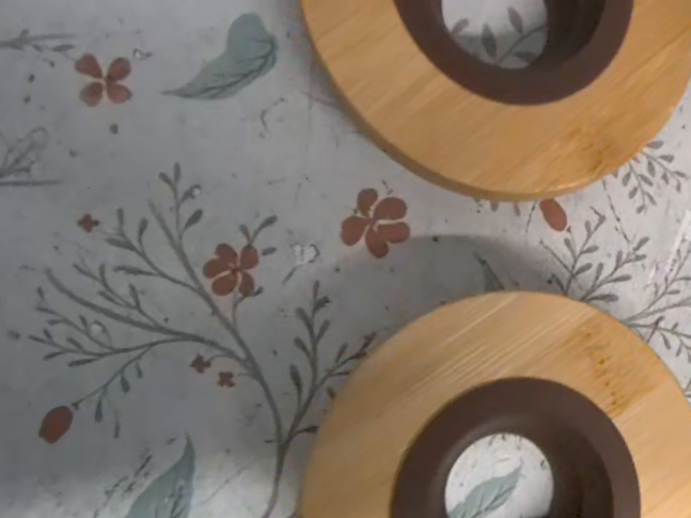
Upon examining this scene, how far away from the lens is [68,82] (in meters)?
0.198

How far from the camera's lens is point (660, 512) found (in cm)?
16.4

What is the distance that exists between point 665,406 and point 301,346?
0.094 metres

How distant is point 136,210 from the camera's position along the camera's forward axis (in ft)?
0.642

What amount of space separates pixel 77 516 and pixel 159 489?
0.058 ft

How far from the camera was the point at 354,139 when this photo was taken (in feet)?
0.644

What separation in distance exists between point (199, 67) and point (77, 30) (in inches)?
1.04

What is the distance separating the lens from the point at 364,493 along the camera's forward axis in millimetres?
166

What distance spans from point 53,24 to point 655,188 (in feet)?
0.505

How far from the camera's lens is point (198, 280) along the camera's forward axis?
0.194 metres

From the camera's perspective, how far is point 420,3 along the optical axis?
0.172 metres

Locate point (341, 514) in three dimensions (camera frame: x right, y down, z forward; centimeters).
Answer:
(0.0, 5.4, 16.6)

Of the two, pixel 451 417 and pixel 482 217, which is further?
pixel 482 217

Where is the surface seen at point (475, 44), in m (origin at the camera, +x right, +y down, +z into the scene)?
(0.036, -0.054, 0.199)

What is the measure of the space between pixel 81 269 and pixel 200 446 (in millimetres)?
47

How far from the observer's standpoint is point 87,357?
0.634 feet

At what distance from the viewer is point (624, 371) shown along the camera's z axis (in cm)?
16.7

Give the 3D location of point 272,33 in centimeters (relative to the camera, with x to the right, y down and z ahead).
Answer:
(-1.5, -5.2, 19.8)

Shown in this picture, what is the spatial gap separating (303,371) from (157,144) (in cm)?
6.1

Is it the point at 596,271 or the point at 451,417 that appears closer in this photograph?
the point at 451,417
